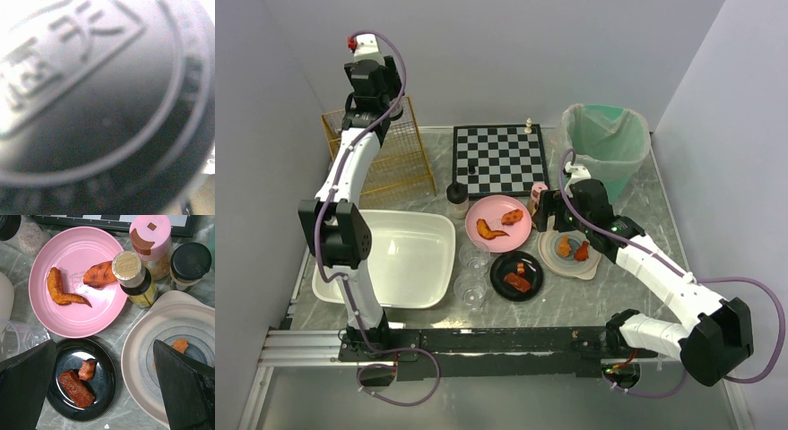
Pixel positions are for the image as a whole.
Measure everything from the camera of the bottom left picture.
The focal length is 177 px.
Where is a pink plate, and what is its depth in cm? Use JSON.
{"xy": [75, 282], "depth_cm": 33.5}
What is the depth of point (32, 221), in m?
0.305
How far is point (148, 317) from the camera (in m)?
0.276
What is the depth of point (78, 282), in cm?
33.4
